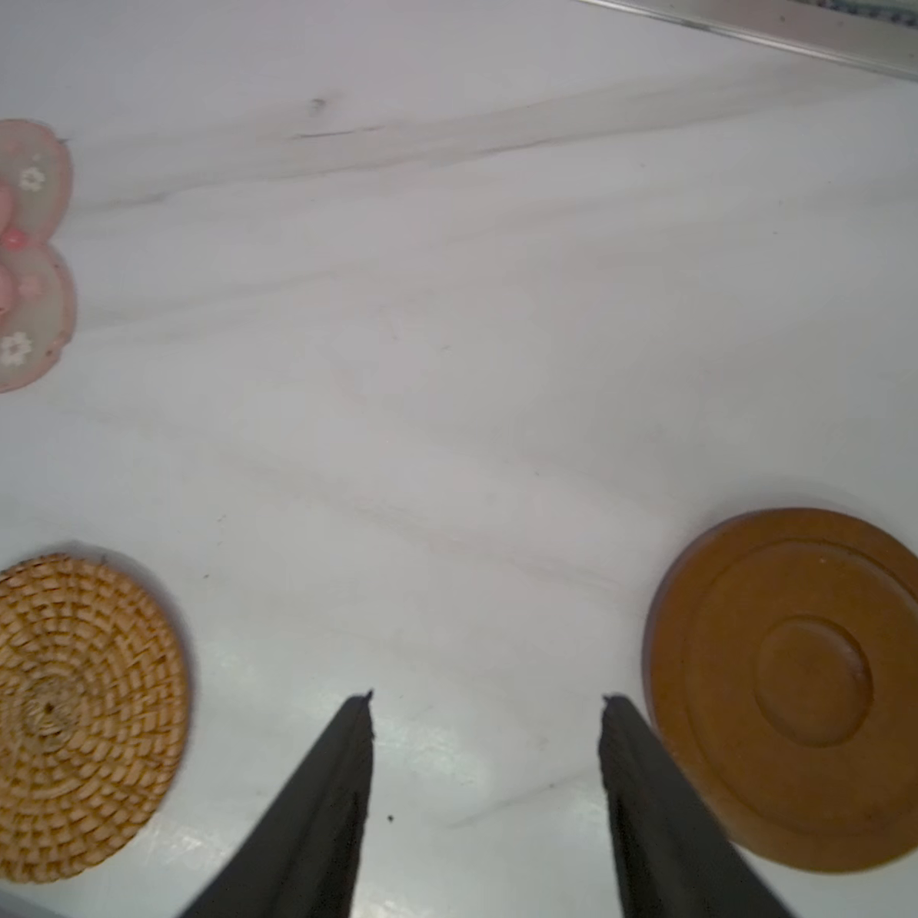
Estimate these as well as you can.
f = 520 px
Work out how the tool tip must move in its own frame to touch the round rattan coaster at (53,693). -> It's 16.7 cm left, 8.1 cm down and 7.3 cm forward.
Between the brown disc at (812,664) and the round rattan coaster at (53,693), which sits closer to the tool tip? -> It would be the brown disc.
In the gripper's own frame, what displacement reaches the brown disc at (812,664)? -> In the end effector's own frame, reaching the brown disc at (812,664) takes a move of 11.3 cm right, 5.7 cm down and 6.7 cm forward.
